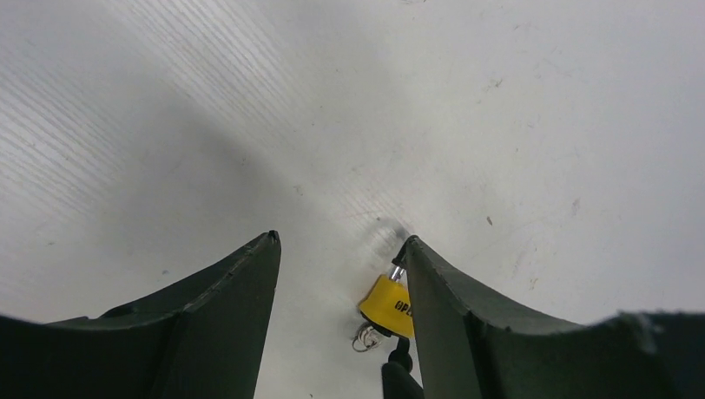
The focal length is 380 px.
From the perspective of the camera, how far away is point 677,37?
0.393 metres

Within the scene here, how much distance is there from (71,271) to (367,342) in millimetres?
224

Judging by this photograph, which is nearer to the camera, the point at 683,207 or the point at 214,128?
the point at 214,128

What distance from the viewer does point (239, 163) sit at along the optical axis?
23.2 cm

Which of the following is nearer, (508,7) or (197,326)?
(197,326)

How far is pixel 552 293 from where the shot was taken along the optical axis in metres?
0.447

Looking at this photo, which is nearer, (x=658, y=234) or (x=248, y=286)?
(x=248, y=286)

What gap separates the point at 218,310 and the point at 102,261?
0.170m

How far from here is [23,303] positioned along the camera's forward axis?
203mm

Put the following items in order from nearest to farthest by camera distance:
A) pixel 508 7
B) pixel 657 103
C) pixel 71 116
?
pixel 71 116 → pixel 508 7 → pixel 657 103

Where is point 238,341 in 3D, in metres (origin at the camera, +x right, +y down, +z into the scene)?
(-0.031, 0.039, 0.102)

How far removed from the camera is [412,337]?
13.64 inches

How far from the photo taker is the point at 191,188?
0.224m

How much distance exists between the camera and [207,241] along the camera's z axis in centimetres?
23.8

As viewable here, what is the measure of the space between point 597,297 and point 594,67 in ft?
1.049

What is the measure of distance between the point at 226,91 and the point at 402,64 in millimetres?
120

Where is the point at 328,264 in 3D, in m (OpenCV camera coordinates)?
(-0.018, 0.050, 0.287)

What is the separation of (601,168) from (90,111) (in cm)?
46.1

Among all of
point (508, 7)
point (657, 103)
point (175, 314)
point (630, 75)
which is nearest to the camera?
point (175, 314)

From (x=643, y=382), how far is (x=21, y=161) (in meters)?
0.244

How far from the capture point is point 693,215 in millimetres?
557

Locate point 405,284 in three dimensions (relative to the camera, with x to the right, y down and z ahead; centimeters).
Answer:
(4.6, 7.4, 32.7)

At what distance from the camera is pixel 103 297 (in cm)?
22.1
